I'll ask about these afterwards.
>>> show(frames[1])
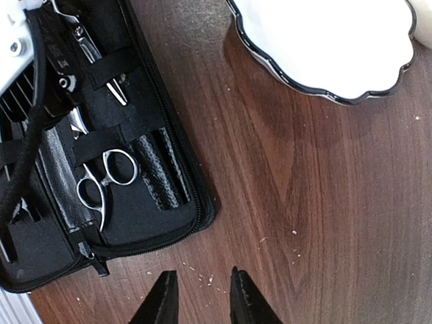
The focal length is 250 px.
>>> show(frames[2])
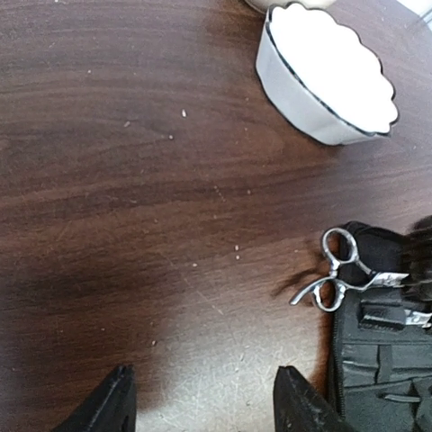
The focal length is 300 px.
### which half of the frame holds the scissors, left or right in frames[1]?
Left

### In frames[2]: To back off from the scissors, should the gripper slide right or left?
Left

